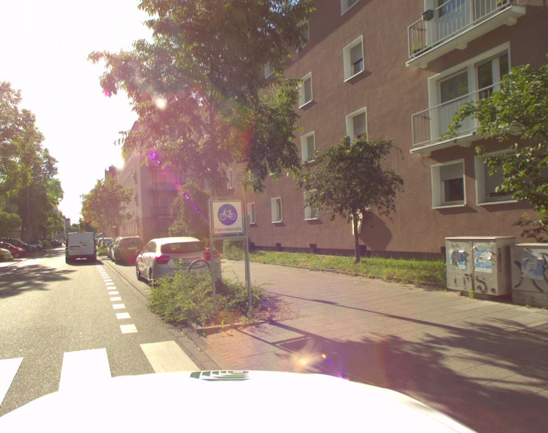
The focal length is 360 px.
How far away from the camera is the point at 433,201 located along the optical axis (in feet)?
41.6

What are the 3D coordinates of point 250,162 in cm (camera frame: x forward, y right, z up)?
(858, -61, 124)

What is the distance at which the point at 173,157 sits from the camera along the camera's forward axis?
806cm

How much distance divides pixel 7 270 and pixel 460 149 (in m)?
21.3

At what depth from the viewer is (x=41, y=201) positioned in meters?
47.4

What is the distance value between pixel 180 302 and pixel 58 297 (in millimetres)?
4295

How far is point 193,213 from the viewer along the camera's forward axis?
24989 mm

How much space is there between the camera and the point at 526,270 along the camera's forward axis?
6.89 m

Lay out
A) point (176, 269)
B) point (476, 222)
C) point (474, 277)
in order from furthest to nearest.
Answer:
point (476, 222) → point (176, 269) → point (474, 277)

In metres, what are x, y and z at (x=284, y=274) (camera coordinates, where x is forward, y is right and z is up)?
(11.44, 0.25, -1.82)

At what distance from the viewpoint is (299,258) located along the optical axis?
620 inches

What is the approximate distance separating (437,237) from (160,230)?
110 feet

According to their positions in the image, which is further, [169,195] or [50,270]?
[169,195]

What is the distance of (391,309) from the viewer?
6.65 meters

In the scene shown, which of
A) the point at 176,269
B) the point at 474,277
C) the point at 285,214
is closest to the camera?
the point at 474,277

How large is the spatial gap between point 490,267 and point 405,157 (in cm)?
521

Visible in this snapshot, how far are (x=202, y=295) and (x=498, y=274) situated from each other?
528cm

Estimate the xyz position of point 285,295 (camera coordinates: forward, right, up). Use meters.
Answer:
(8.21, 0.19, -1.77)

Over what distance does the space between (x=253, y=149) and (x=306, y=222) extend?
1134 centimetres

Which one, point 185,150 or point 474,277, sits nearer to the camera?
point 474,277

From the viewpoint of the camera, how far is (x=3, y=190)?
78.3 ft

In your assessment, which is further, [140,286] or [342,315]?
[140,286]

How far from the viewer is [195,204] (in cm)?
2535
